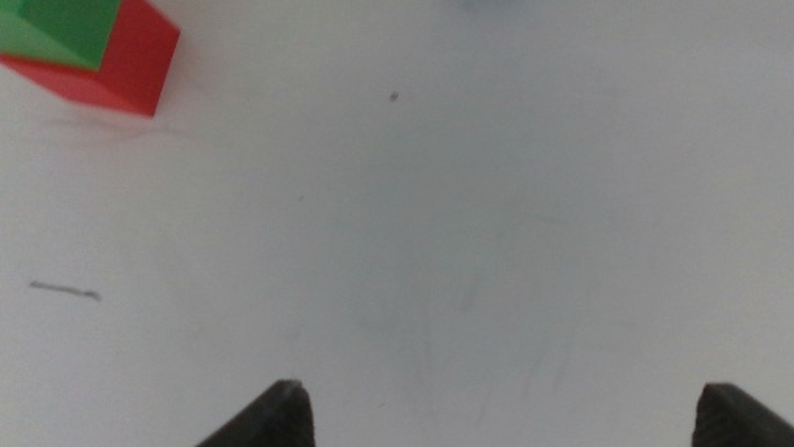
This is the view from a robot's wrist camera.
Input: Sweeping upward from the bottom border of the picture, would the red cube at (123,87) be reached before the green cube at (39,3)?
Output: Yes.
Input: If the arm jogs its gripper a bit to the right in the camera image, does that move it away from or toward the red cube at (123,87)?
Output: Away from.
